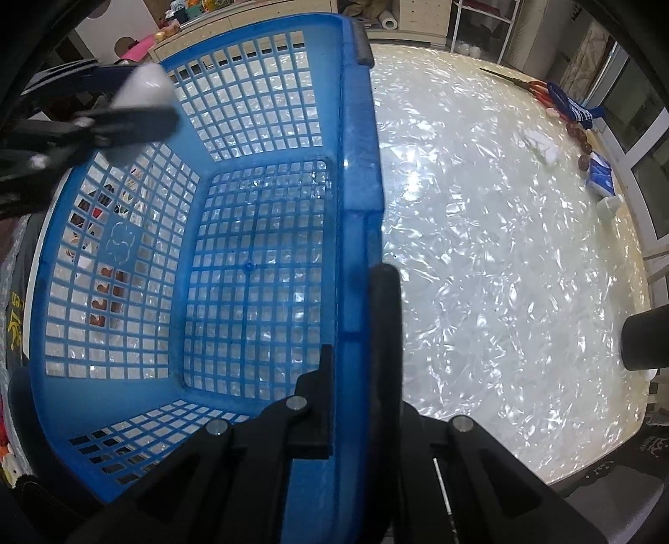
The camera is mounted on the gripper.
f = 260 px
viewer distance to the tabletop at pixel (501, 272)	178 millimetres
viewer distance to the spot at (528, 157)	202 millimetres
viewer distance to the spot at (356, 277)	61 millimetres
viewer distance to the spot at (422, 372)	167 millimetres
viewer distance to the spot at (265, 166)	220 millimetres
